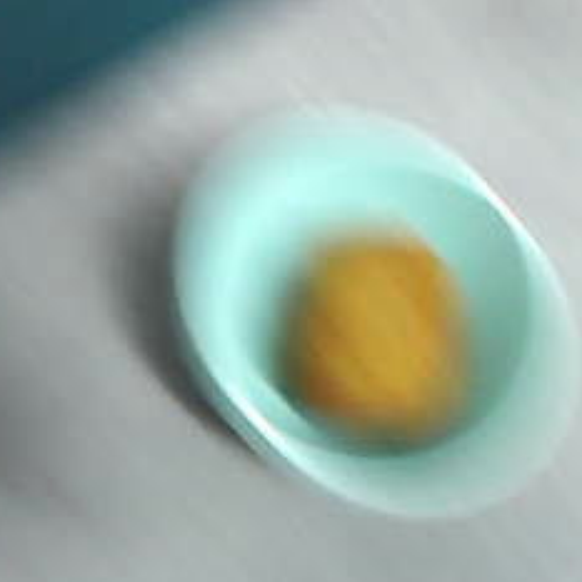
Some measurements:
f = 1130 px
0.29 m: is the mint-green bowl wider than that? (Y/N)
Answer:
N
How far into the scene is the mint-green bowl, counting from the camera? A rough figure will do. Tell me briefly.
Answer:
The mint-green bowl is at a depth of 0.41 m.
